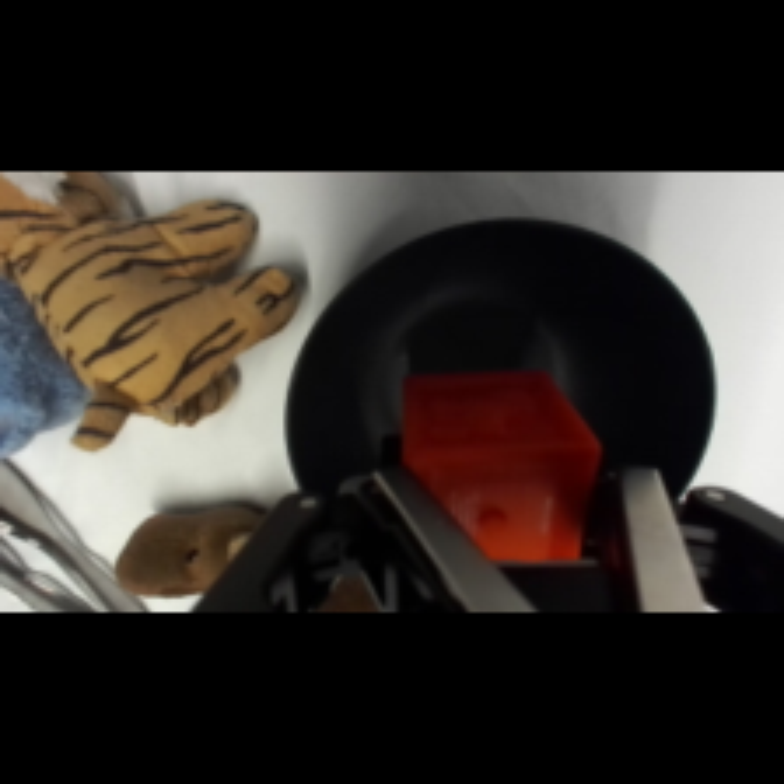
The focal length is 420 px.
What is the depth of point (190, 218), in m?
0.174
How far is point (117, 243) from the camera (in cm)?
15.9
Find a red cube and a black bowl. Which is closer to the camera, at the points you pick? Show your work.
Red cube: pixel (509, 460), depth ≈ 11.3 cm
Black bowl: pixel (628, 348), depth ≈ 19.0 cm
Depths: 11.3 < 19.0
Answer: red cube
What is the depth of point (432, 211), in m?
0.197
